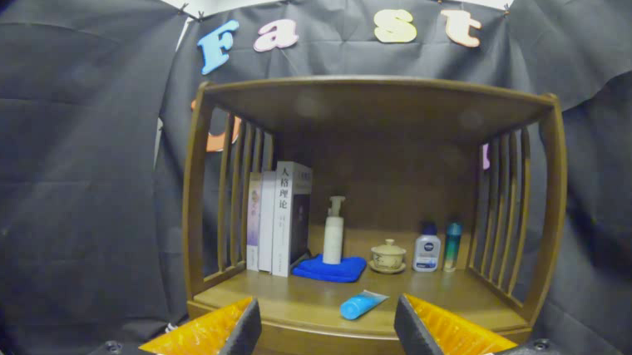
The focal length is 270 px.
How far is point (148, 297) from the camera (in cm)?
97.3
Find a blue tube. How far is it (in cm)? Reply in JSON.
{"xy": [359, 303], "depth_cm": 36.1}
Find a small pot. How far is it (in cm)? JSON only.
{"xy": [388, 255], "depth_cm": 57.4}
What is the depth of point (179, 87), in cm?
102.8
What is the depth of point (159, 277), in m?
1.038
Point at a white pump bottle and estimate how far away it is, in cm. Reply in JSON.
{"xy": [333, 224], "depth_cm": 63.0}
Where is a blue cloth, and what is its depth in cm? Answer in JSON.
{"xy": [344, 272], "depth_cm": 54.0}
